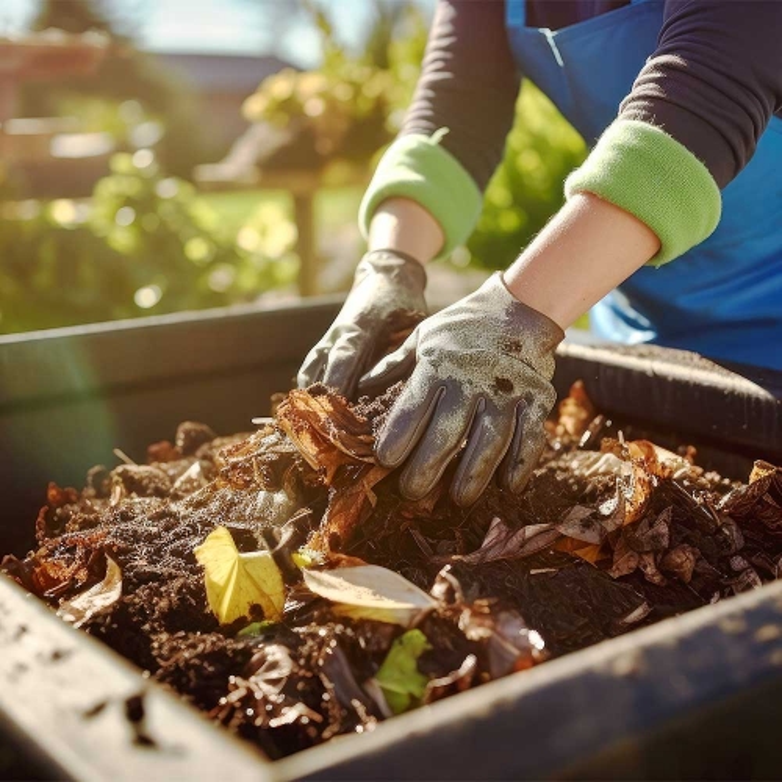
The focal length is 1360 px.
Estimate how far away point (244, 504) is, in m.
1.16
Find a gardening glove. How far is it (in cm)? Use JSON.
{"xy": [469, 394], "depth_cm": 111.9}
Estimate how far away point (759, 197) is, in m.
1.39
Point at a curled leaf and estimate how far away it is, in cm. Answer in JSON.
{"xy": [371, 593], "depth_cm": 99.0}
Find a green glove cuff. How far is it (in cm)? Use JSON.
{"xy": [652, 185], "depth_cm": 110.8}
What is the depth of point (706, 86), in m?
1.12
